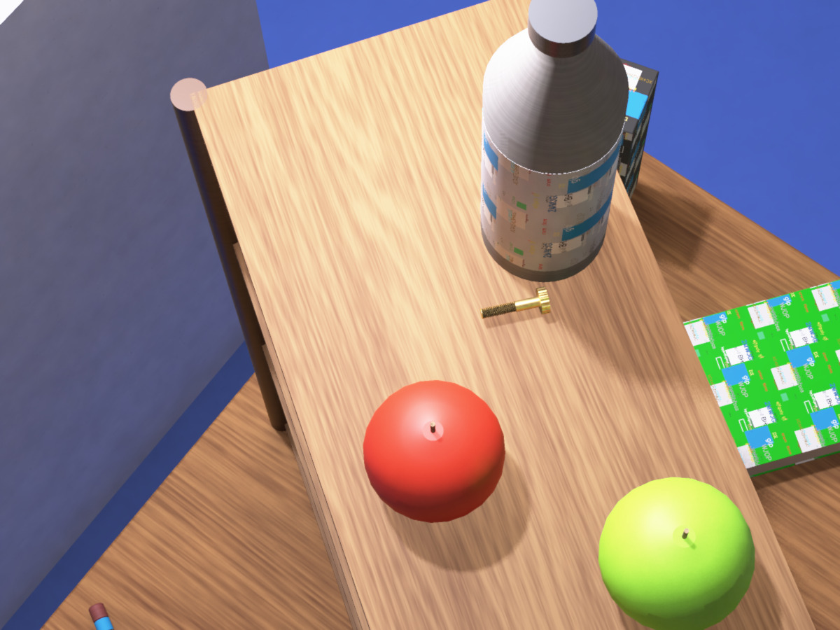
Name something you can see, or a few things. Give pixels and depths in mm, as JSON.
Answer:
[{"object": "bolt", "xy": [520, 305], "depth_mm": 973}]

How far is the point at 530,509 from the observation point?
941 mm

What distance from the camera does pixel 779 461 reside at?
1520mm

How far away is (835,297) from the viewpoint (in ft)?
5.11

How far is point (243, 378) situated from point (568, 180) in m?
1.75

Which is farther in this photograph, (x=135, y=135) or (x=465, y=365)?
(x=135, y=135)

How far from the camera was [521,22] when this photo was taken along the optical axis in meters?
1.05

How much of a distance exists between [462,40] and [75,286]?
1072 mm

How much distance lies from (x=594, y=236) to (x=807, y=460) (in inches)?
25.51

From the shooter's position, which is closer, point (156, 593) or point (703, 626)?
point (703, 626)

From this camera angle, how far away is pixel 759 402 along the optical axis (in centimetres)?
152.5

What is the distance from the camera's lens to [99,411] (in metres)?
2.31

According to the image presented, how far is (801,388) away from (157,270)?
92.6cm

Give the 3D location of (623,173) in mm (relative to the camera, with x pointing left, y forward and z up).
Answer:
(-166, 1501, 115)

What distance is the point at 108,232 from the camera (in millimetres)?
2020

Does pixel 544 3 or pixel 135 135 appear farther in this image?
pixel 135 135

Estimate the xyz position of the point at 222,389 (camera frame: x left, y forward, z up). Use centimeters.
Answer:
(27.7, 258.5, -10.5)

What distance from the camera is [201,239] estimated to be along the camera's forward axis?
7.406 ft
